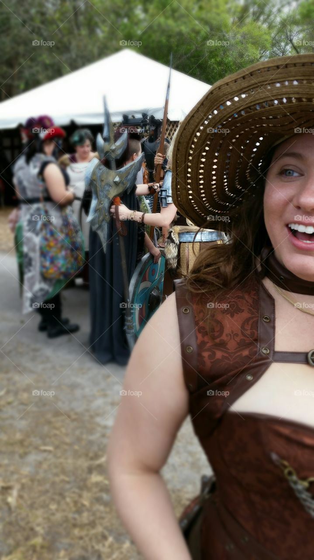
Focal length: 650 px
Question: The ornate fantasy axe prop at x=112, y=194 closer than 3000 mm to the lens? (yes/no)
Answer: No

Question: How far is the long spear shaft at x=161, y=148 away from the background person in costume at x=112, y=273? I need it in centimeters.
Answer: It comes to 94.4 cm.

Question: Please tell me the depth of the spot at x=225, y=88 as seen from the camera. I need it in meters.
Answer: Roughly 4.269 m.

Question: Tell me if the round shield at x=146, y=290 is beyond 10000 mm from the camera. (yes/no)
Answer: No

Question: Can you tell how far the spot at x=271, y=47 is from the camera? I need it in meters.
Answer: Close to 4.198 m.

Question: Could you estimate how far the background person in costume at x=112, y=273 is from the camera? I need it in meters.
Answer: Maybe 4.676 m.

